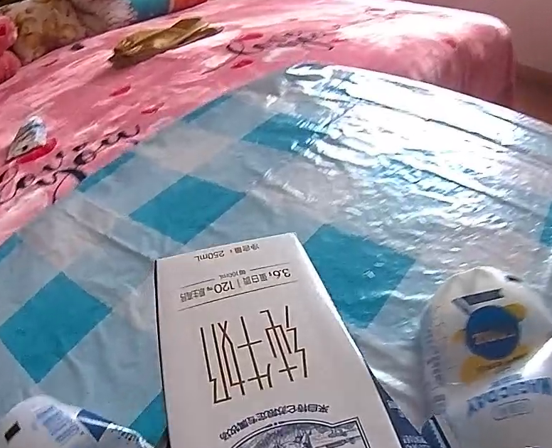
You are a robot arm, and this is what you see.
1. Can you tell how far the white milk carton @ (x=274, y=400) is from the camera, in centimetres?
Maybe 9.8 centimetres.
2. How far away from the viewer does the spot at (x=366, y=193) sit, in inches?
The depth is 10.6 inches.
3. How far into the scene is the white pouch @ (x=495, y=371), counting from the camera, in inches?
Roughly 5.5 inches from the viewpoint.
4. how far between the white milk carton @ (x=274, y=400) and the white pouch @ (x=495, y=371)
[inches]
Straight line: 3.6 inches.
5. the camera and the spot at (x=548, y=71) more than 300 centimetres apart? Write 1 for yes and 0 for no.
0
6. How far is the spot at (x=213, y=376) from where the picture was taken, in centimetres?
The depth is 10.7 centimetres.
